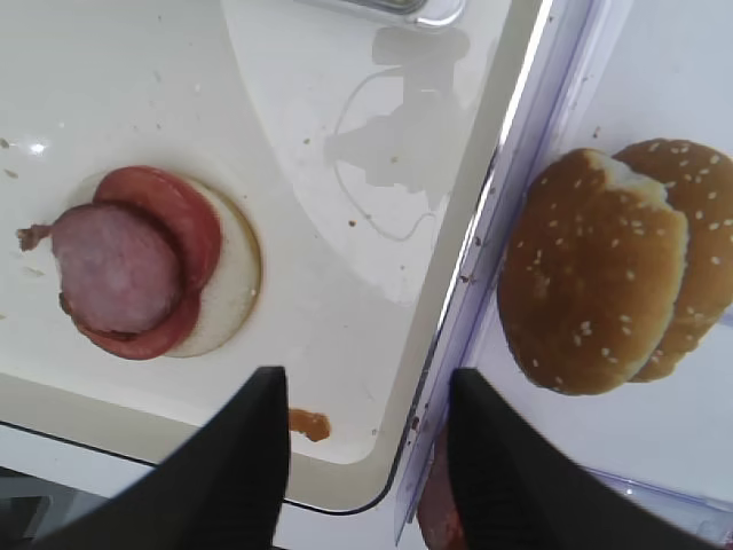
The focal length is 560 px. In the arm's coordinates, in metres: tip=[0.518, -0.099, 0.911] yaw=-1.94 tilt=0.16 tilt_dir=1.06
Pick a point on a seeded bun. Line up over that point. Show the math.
Seeded bun: at (591, 280)
Going straight down, the gripper lands at: (415, 224)
Error right in the image ~ 0.056 m
Error up in the image ~ 0.010 m, ignoring height (the point only appears below the landing spot because of the viewpoint)
Image right, in the arm's axes = (cos(yaw), sin(yaw)) = (cos(-1.94), sin(-1.94)) = (-0.361, -0.933)
Image up, in the arm's axes = (-sin(yaw), cos(yaw)) = (0.933, -0.361)
Move = error right * image right + error up * image up = 0.056 * (-0.361, -0.933) + 0.010 * (0.933, -0.361) = (-0.011, -0.056) m
Target = tip + move = (0.518, -0.099) + (-0.011, -0.056) = (0.507, -0.155) m
Distance to move = sqrt((-0.011)**2 + (-0.056)**2) = 0.057 m
Lined up already (within 0.02 m)? 0.057 >= 0.02, so no
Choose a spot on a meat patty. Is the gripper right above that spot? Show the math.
Meat patty: at (118, 260)
Going straight down, the gripper lands at: (415, 224)
Error right in the image ~ -0.118 m
Error up in the image ~ -0.009 m
Image right, in the arm's axes = (cos(yaw), sin(yaw)) = (cos(-1.94), sin(-1.94)) = (-0.361, -0.933)
Image up, in the arm's axes = (-sin(yaw), cos(yaw)) = (0.933, -0.361)
Move = error right * image right + error up * image up = -0.118 * (-0.361, -0.933) + (-0.009) * (0.933, -0.361) = (0.034, 0.113) m
Target = tip + move = (0.518, -0.099) + (0.034, 0.113) = (0.552, 0.014) m
Distance to move = sqrt(0.034**2 + 0.113**2) = 0.118 m
Lined up (within 0.02 m)? 0.118 >= 0.02, so no
